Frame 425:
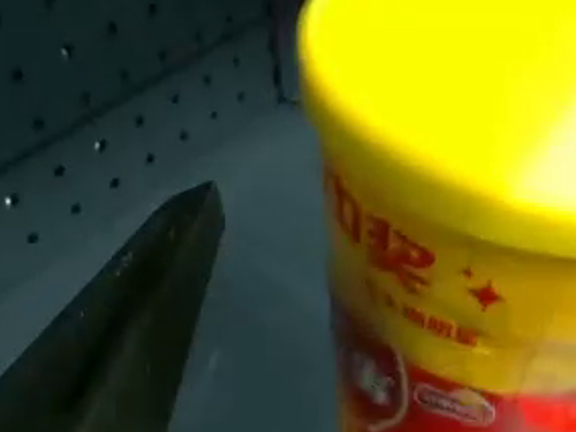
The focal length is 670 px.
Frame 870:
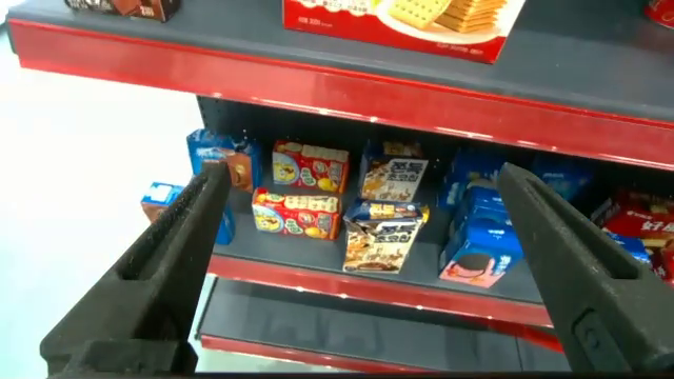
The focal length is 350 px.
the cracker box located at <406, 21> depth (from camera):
276 mm
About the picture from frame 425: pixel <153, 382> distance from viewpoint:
99 mm
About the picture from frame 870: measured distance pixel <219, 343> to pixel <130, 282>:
857 mm
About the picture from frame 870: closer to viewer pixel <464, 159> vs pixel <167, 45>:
Pixel <167, 45>
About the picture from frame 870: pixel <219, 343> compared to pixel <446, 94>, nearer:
Pixel <446, 94>
